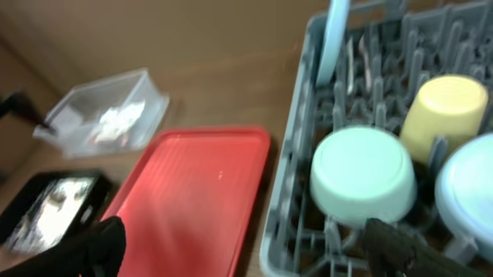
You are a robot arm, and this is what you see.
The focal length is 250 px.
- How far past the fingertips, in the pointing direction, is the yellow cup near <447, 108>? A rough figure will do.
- The yellow cup near <447, 108> is 17 centimeters ahead.
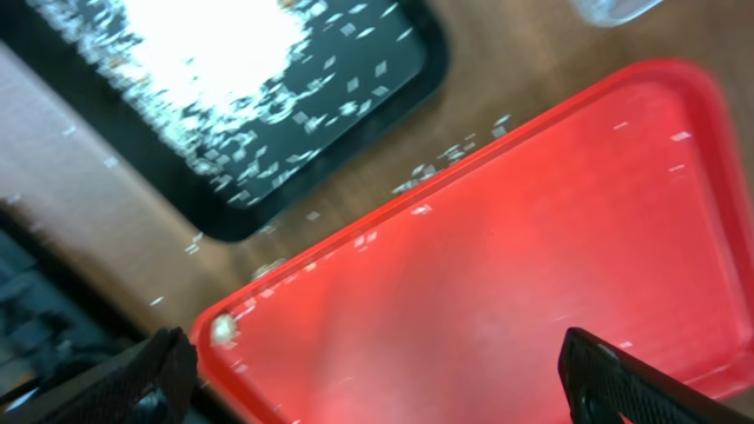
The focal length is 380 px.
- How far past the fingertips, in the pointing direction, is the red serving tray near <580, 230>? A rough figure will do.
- The red serving tray near <580, 230> is 17 centimeters ahead.
